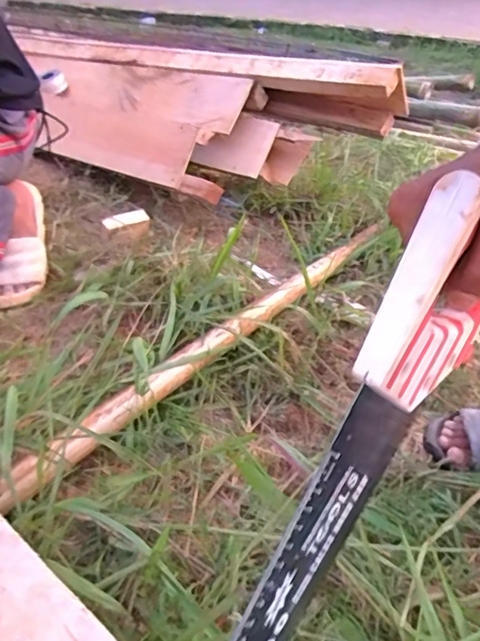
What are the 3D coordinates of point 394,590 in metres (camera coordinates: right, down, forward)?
(0.169, 0.294, 0.608)

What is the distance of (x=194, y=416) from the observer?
76.4cm

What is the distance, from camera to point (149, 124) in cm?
125.0

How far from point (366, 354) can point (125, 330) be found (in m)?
0.674

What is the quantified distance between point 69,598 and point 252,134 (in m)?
1.070

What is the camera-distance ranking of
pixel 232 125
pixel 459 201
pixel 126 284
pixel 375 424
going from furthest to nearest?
pixel 232 125 > pixel 126 284 > pixel 375 424 > pixel 459 201

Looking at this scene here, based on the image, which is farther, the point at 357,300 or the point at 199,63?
the point at 199,63

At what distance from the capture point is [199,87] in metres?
1.258

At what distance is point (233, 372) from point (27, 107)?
0.529 meters

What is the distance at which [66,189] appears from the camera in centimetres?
123.3

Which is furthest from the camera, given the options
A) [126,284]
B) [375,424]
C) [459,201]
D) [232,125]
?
[232,125]

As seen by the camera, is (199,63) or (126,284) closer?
(126,284)

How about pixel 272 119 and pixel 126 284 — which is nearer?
pixel 126 284

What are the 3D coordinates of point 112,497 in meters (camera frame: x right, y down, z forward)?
(-0.146, 0.199, 0.617)

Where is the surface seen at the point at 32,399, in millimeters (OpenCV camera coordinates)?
(-247, 93, 635)

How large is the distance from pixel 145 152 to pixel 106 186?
148 mm

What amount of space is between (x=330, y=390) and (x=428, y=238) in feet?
1.920

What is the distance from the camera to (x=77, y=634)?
1.246 feet

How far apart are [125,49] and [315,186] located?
26.22 inches

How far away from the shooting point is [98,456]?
702 mm

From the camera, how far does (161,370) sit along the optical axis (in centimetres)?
74.3

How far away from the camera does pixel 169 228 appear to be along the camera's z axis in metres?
1.184

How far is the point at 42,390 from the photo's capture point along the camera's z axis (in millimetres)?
642
